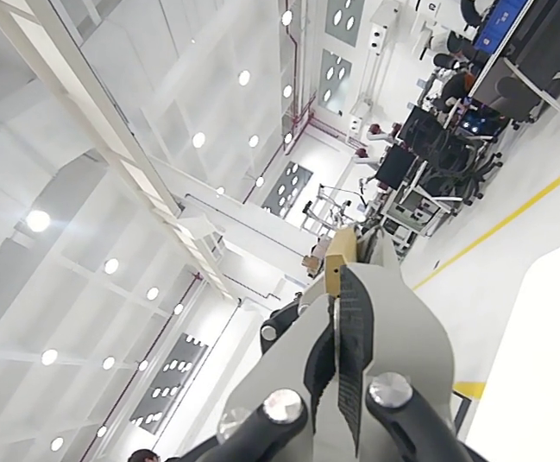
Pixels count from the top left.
depth at the spot at [347, 190]: 679 cm
depth to the spot at [546, 54]: 282 cm
point-to-point distance the spot at [410, 172]–the spot at [546, 54]: 207 cm
the spot at [248, 295] camera distance: 702 cm
lens-to-spot at [410, 172] distance: 480 cm
distance from camera to the spot at [501, 418]: 45 cm
the spot at [531, 41] z-depth: 280 cm
